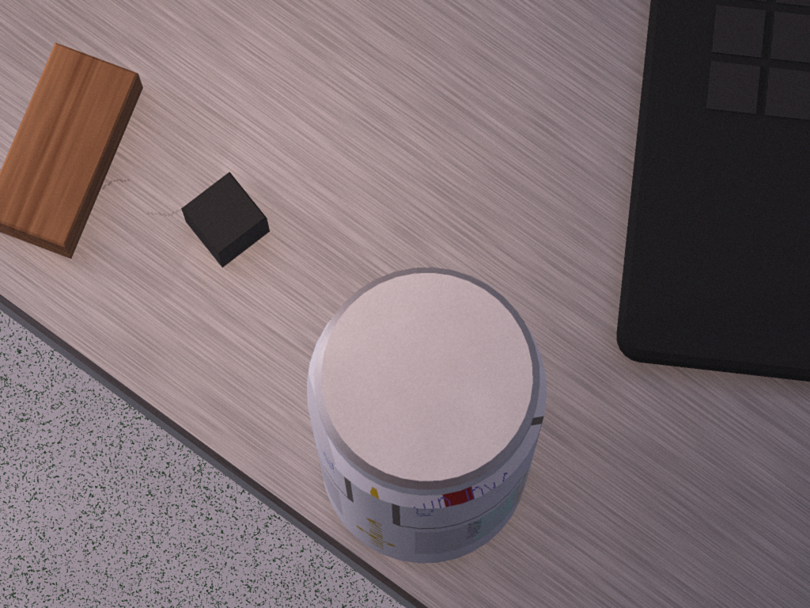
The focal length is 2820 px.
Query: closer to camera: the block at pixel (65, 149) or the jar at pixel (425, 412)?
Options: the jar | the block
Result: the jar
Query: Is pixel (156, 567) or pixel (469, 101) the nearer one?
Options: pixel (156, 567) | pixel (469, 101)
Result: pixel (469, 101)
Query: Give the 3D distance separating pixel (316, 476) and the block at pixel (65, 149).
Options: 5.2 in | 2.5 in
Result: 5.2 in
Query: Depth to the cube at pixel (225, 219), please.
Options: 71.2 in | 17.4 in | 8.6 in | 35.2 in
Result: 35.2 in
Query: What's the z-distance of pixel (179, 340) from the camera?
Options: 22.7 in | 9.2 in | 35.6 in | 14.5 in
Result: 35.6 in
